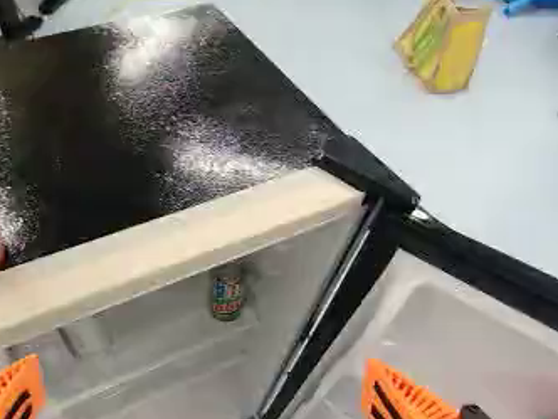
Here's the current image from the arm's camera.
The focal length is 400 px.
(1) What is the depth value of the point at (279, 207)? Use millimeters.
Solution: Roughly 365 mm from the viewpoint.
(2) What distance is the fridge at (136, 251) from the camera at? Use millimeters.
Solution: That's 309 mm.
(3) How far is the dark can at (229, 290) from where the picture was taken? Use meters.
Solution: Its depth is about 0.623 m.
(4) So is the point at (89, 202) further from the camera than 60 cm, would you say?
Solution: No.
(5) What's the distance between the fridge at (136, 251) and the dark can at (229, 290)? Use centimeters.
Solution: ~33.0 cm
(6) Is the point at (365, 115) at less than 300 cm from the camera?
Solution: Yes.
